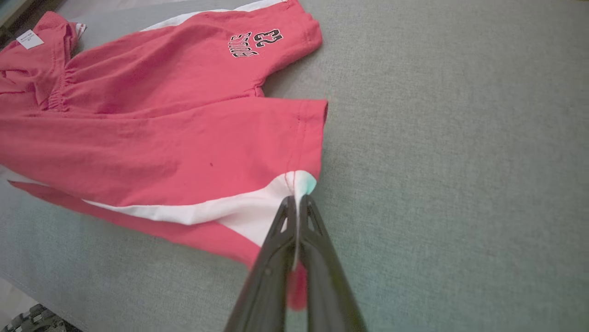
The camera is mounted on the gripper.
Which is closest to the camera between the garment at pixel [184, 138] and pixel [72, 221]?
The garment at pixel [184, 138].

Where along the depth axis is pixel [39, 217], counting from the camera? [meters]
Approximately 0.269 meters.

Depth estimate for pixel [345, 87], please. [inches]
Approximately 8.9 inches.

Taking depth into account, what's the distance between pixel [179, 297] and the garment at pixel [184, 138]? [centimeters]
Approximately 14.6 centimeters.

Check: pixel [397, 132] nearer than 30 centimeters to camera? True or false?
True.

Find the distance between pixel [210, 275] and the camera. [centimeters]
Approximately 20.5 centimeters.

